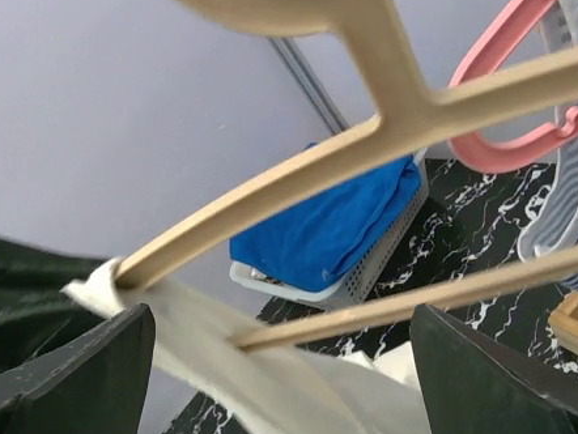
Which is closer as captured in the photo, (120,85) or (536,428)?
(536,428)

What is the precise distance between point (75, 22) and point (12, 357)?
0.68m

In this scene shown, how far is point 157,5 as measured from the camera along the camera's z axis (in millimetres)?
838

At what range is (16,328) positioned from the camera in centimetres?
21.1

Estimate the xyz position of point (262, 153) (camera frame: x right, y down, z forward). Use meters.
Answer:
(-0.051, -0.119, 0.982)

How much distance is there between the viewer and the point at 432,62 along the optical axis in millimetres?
791

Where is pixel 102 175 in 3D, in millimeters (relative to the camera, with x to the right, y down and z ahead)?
(-299, -66, 822)

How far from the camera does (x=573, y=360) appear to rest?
1.840 ft

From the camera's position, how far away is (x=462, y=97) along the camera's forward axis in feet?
0.47

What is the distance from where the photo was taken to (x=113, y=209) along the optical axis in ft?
2.75

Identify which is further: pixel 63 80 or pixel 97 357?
pixel 63 80

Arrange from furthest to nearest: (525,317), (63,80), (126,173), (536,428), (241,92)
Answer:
(241,92)
(126,173)
(63,80)
(525,317)
(536,428)

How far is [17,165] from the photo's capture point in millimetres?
753

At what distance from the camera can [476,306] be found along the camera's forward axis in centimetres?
68.6

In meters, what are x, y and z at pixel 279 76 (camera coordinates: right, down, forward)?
(-0.019, -0.264, 0.984)

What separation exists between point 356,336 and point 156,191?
16.20 inches

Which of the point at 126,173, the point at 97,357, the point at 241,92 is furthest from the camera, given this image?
the point at 241,92

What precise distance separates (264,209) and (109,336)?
0.253 feet

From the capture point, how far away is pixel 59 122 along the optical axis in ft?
2.55

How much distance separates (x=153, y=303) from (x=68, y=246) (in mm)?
662

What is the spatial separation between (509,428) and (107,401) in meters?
0.08

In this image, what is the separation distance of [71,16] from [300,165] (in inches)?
29.29

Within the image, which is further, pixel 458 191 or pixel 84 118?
pixel 458 191
